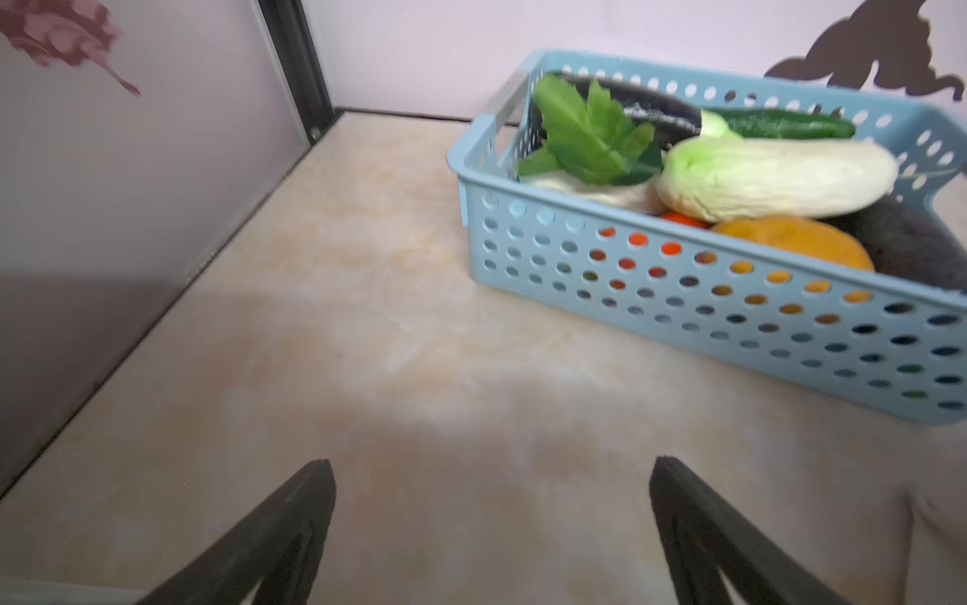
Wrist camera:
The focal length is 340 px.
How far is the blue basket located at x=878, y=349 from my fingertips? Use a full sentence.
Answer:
The gap between the jaw tips and the blue basket is about 18.8 cm.
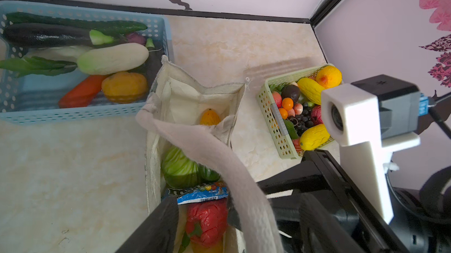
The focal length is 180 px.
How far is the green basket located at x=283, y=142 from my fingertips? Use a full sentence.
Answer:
The gap between the jaw tips and the green basket is about 40.6 cm.
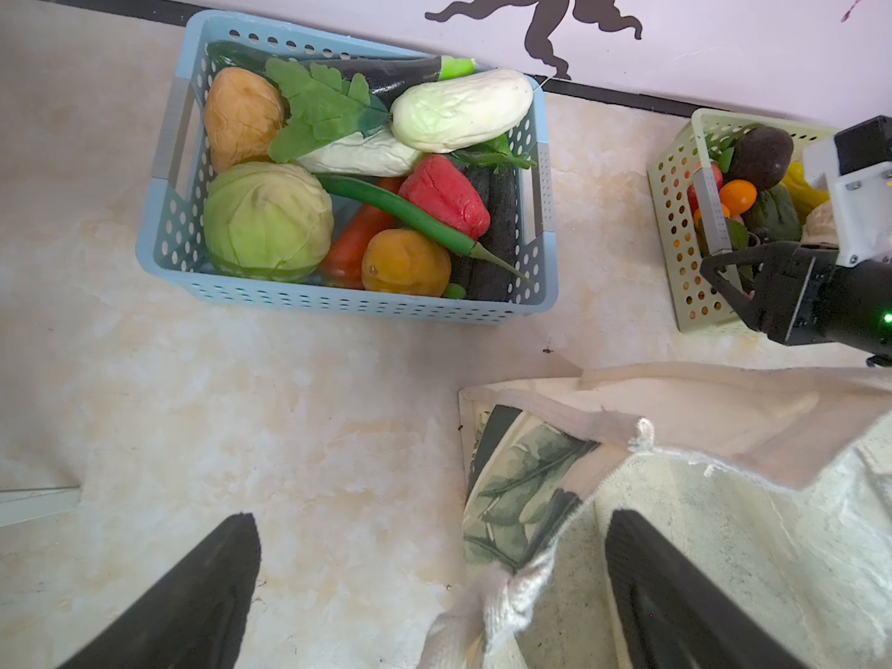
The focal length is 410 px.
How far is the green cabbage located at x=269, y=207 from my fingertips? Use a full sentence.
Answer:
The gap between the jaw tips and the green cabbage located at x=269, y=207 is about 24.3 cm.
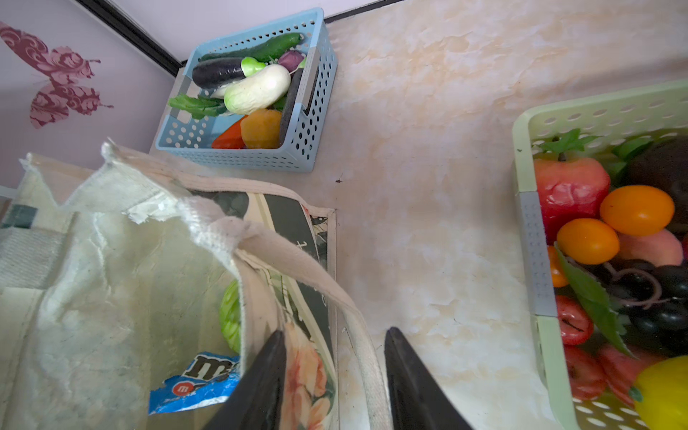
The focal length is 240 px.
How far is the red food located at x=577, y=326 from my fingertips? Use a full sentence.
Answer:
The gap between the jaw tips and the red food located at x=577, y=326 is about 20.5 cm.
